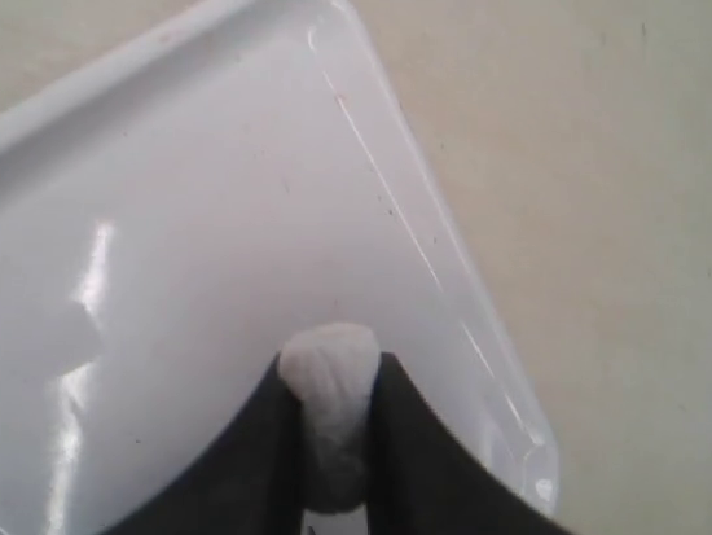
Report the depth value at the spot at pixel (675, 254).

43.0 centimetres

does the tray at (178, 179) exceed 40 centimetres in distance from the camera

No

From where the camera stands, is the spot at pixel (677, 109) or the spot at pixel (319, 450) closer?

The spot at pixel (319, 450)

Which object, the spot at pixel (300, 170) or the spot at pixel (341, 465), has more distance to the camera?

The spot at pixel (300, 170)

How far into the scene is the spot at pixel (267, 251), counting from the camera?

19.6 centimetres

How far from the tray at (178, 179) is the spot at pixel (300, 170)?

4.4 centimetres

